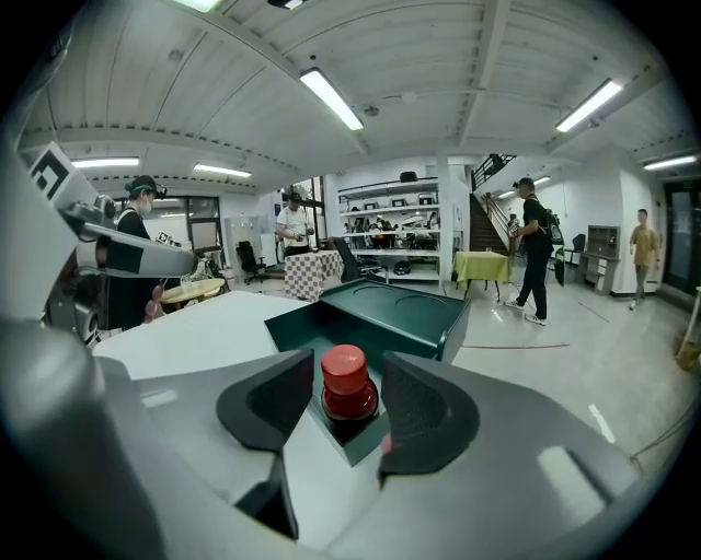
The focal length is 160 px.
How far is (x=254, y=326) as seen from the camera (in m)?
0.38

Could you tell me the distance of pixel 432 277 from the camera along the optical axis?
285.1 cm

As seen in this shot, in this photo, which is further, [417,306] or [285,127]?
[285,127]

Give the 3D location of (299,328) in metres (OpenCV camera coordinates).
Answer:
(-0.092, 0.101, 0.290)

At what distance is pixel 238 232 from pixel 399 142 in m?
4.43

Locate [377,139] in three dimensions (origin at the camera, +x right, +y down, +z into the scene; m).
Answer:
(0.541, -2.618, 2.671)

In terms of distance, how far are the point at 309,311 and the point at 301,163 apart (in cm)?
432.7

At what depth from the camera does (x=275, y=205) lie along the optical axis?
5.27 metres

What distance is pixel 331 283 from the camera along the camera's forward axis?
2.22 meters

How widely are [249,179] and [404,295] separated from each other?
5.33 meters

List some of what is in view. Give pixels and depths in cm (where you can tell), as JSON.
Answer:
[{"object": "bottle", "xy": [348, 386]}, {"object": "box", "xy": [383, 312], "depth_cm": 24.4}]

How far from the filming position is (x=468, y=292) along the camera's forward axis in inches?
91.37

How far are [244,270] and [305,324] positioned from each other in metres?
4.49

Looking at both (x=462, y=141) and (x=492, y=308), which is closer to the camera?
(x=492, y=308)

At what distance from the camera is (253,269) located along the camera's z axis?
13.291 feet

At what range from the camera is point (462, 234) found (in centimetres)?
433.0

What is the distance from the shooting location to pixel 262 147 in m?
2.46

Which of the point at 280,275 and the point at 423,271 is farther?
the point at 280,275
